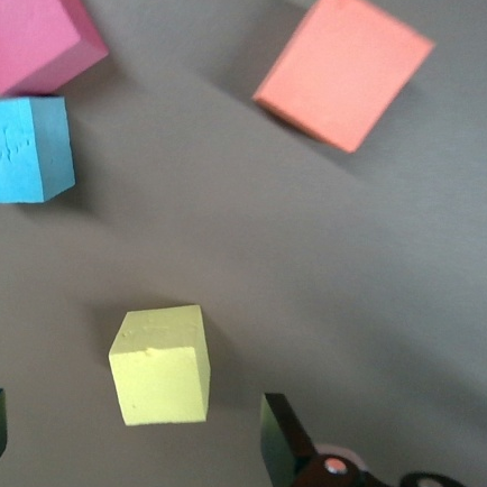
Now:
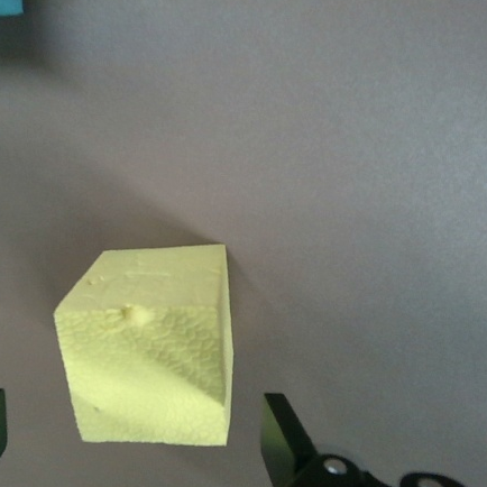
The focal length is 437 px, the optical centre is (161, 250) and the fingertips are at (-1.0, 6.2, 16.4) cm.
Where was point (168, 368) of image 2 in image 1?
[171, 381]
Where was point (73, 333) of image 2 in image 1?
[119, 365]
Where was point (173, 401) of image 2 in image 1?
[175, 399]
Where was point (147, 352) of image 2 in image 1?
[159, 373]
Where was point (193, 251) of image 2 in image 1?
[180, 311]
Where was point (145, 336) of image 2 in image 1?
[157, 364]
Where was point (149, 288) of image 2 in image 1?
[158, 337]
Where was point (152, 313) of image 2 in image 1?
[160, 352]
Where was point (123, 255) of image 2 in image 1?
[140, 314]
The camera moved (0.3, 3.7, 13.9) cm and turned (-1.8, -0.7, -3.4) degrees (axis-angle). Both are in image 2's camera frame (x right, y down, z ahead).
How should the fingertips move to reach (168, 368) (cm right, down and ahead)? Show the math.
In image 1: (171, 381)
Lens distortion: small
Without the rotation = (171, 381) rotated by (1.8, 0.7, 3.4) degrees = (169, 367)
Parallax in x = 169 - 168 = 1 px, too small to triangulate
Estimated depth ≈ 15.0 cm
Right of the camera = (x - centre x) · depth / focal length = (168 - 161) · 15.0 / 437 = 0.2 cm
Down from the camera = (y - centre y) · depth / focal length = (368 - 250) · 15.0 / 437 = 4.1 cm
Offset = (right, down, depth) - fingertips = (0.2, 4.1, 15.0) - (-1.0, 6.2, 16.4) = (1.2, -2.1, -1.4) cm
Would closing now pinch that exact spot? no
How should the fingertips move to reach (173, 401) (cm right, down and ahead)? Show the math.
In image 1: (175, 399)
Lens distortion: small, but the point shifts too little to triangulate reliably
Estimated depth ≈ 15.5 cm
Right of the camera = (x - centre x) · depth / focal length = (173 - 161) · 15.5 / 437 = 0.4 cm
Down from the camera = (y - centre y) · depth / focal length = (401 - 250) · 15.5 / 437 = 5.4 cm
Offset = (right, down, depth) - fingertips = (0.4, 5.4, 15.5) - (-1.0, 6.2, 16.4) = (1.4, -0.8, -0.9) cm
Would closing now pinch that exact spot? yes
